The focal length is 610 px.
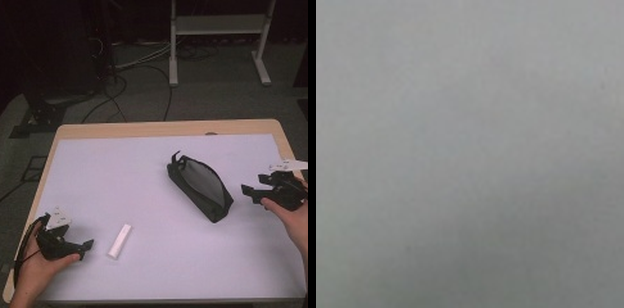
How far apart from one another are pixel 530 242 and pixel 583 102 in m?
0.032

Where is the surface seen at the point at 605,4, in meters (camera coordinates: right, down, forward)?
(0.029, -0.032, 0.136)

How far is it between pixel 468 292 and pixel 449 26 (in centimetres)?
6.0

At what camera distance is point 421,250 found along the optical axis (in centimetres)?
10.7

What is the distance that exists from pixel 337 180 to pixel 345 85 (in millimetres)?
22

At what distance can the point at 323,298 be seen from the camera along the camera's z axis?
10.2 centimetres

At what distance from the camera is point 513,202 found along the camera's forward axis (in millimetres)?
111

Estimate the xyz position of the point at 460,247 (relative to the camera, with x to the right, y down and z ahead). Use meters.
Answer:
(-0.002, 0.017, 0.107)

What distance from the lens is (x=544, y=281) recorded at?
10.3cm

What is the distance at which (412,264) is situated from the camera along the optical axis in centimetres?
10.5

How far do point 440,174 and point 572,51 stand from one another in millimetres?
40

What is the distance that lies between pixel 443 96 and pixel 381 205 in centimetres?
2.7

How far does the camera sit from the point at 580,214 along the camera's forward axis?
0.110 metres

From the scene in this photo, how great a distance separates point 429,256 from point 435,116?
30mm

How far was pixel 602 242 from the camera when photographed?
0.351 feet

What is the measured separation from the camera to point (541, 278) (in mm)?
104

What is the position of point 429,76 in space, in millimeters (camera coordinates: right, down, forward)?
(-8, -15, 127)

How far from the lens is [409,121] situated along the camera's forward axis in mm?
121
